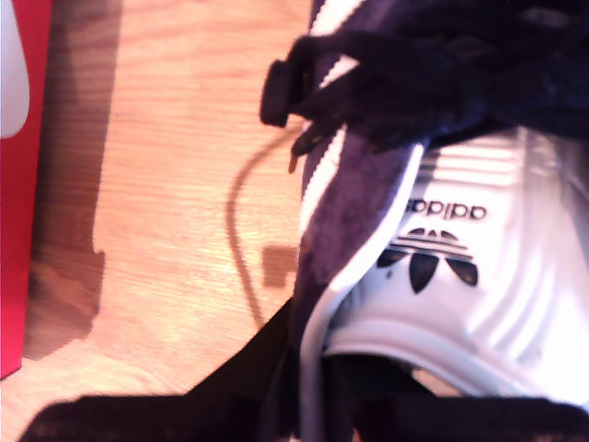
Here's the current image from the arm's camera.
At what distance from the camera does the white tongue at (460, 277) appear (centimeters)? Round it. roughly 8 centimeters
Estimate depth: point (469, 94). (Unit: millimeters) roughly 78 millimeters
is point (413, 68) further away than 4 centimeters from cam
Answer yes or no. yes
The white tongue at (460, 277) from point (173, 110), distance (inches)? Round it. roughly 6 inches
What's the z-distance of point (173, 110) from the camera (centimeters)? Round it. roughly 18 centimeters
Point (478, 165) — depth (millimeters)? roughly 86 millimeters
